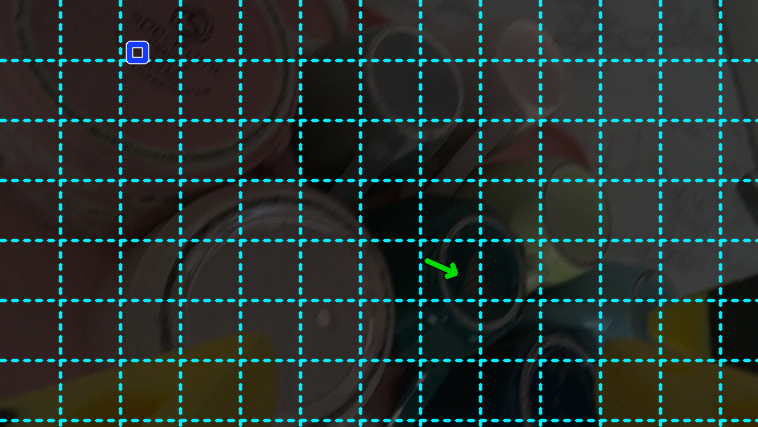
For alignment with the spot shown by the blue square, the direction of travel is left.
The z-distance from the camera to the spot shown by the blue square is 15.0 cm.
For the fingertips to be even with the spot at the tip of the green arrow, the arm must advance 9.9 cm.
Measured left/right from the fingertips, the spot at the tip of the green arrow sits 0.6 cm right.
